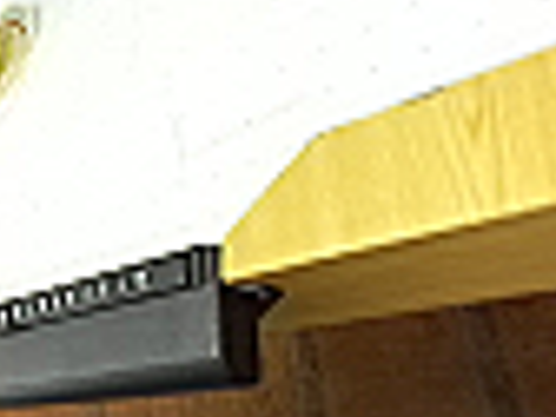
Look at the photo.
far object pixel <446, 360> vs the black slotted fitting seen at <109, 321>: pixel <446, 360>
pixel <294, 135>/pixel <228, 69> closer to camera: pixel <294, 135>
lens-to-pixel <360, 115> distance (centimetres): 29.5
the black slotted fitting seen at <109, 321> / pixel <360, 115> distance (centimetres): 17.7
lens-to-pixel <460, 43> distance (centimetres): 27.7
